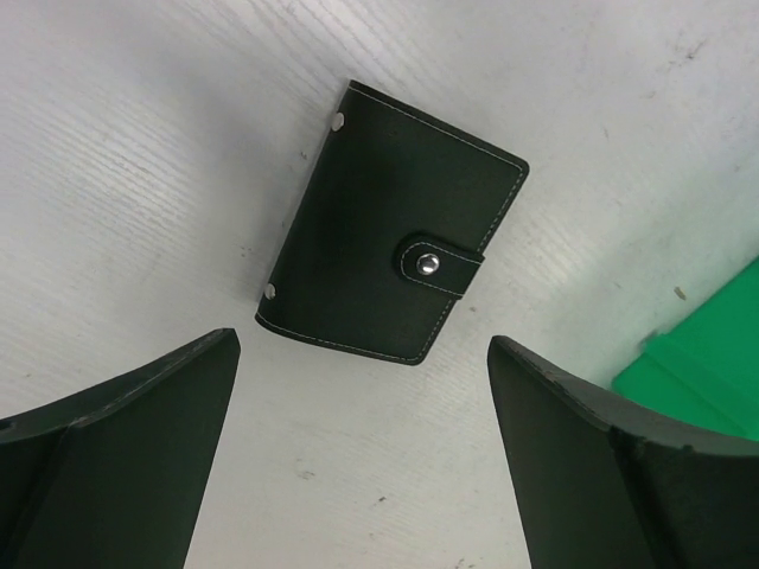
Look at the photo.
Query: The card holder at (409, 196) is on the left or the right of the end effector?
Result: right
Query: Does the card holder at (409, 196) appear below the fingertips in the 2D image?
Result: no
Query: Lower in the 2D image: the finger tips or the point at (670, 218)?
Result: the finger tips
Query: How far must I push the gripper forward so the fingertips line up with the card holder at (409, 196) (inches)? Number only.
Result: 2.4
